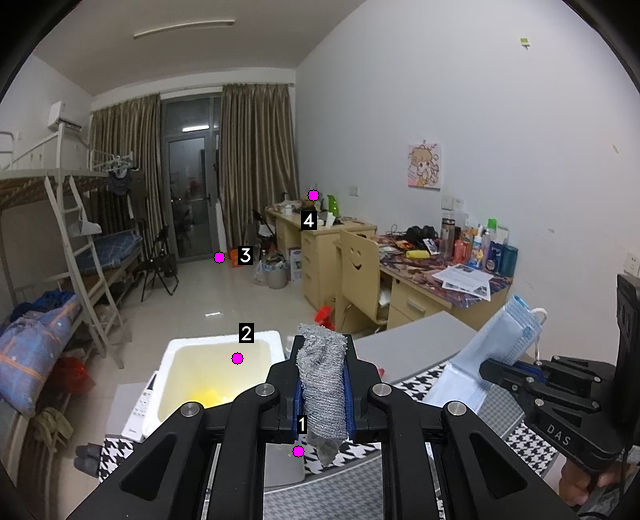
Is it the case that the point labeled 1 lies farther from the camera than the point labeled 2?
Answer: No
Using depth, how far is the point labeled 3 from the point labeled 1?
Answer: I get 3.80 m.
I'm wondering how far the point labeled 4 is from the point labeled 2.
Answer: Estimated: 2.77 m.
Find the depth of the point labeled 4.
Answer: Around 2.87 m.
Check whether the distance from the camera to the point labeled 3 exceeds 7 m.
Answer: No
